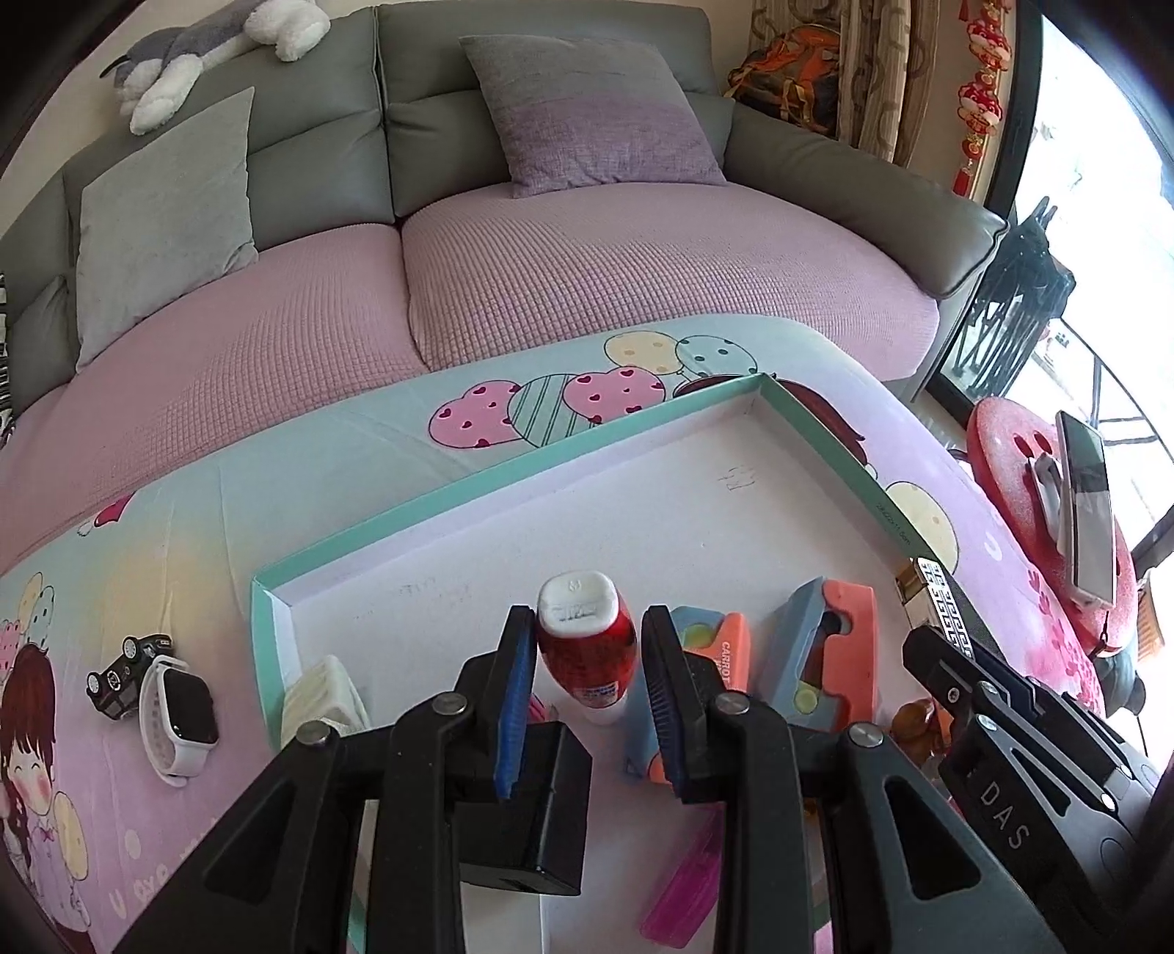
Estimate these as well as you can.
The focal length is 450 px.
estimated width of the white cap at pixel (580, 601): 0.8 inches
